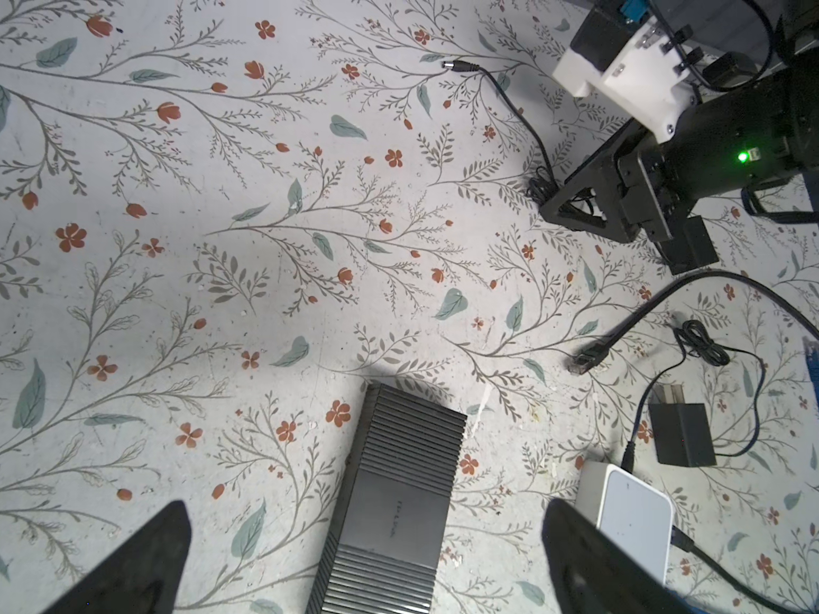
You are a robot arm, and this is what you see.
In top-left-origin pixel coordinates, would checking whether the y of the black adapter exceeds the y of the black ribbed block at 373,585 return true?
No.
Told to pick the object farther right in the photo, which should the robot choose: the black ribbed block at 373,585 or the black adapter?
The black adapter.
Relative to the black adapter, does the black ribbed block at 373,585 belong to the foreground or the background of the shot?
The foreground.
Does the black adapter lie within pixel columns 0 to width / 2?
No.
Sweeping your gaze up the frame from its lower edge, which would you notice first, the black ribbed block at 373,585 or the black adapter?
The black ribbed block.
